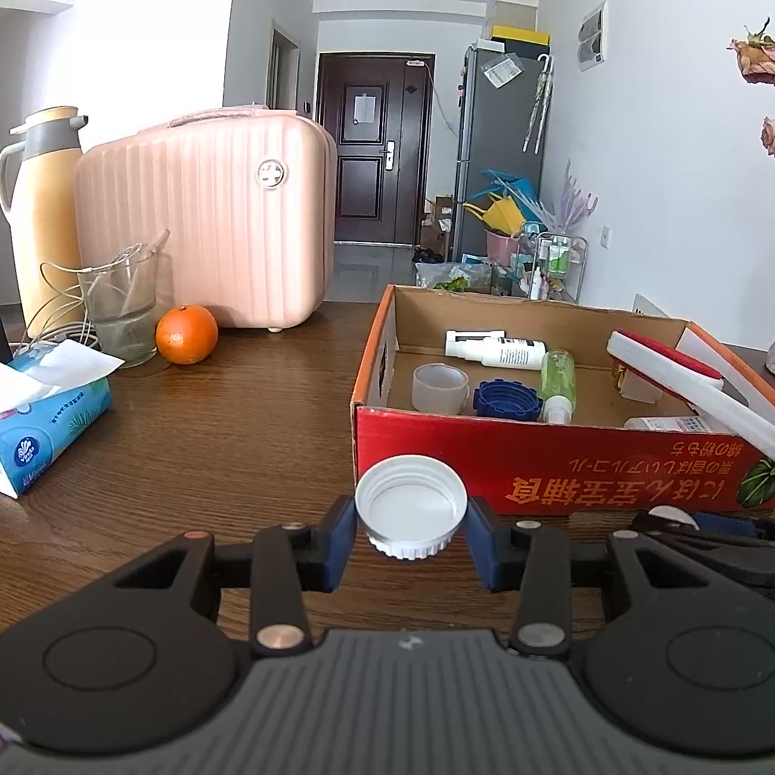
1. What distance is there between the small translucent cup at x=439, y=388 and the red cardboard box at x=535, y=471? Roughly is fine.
Approximately 12 centimetres
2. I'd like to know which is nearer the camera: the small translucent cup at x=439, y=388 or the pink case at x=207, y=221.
The small translucent cup
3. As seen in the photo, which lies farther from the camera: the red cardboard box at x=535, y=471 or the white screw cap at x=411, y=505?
The red cardboard box
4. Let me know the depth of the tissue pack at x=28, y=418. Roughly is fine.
Approximately 23 centimetres
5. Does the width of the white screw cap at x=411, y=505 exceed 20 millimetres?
Yes
